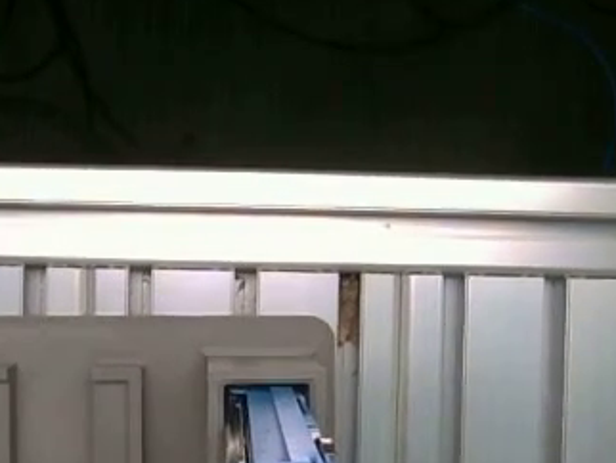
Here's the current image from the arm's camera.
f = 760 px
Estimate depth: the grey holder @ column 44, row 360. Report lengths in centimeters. 26.7
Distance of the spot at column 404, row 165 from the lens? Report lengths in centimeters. 115.8
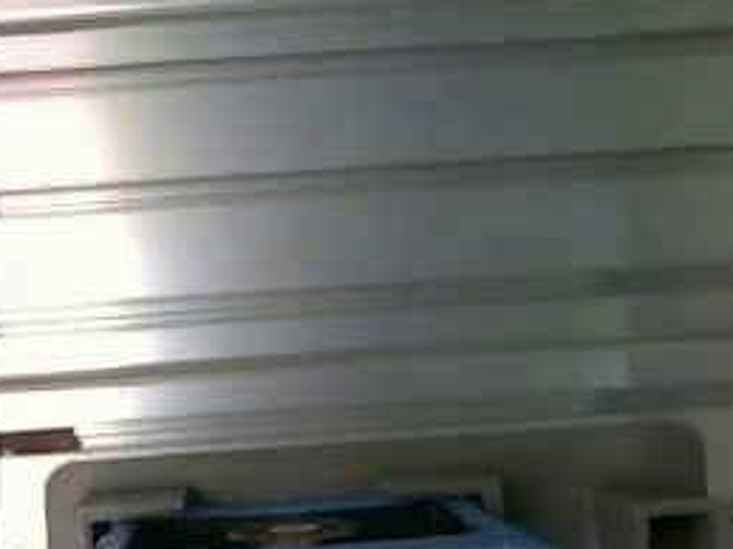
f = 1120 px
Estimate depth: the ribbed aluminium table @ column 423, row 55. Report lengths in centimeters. 38.5
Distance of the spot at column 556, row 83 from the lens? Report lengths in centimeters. 38.9
